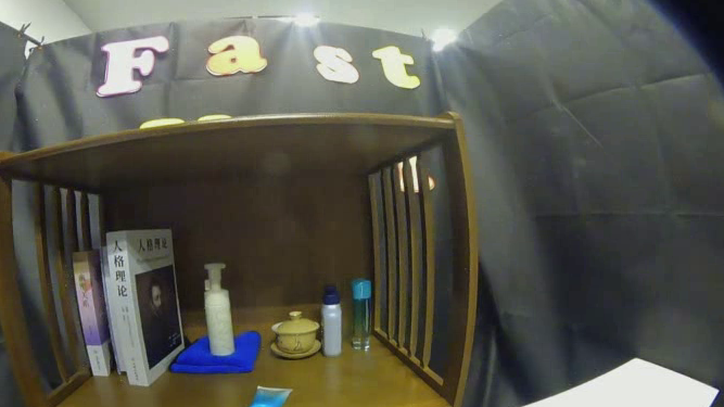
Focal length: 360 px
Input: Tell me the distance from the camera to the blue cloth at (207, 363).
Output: The depth is 45.6 cm.
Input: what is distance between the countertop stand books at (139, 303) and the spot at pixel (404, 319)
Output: 41.6 cm
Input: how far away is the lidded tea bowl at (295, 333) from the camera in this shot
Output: 52.9 cm, roughly.
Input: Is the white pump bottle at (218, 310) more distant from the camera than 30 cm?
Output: yes
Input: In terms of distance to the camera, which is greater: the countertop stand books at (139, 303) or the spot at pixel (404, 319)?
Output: That's the spot at pixel (404, 319).
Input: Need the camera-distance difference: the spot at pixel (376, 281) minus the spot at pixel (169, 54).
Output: I'd say -53.4 cm.
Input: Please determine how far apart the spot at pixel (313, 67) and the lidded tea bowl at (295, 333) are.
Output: Somewhere around 124.2 cm.
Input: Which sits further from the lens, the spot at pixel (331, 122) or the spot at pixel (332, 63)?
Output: Farther: the spot at pixel (332, 63)
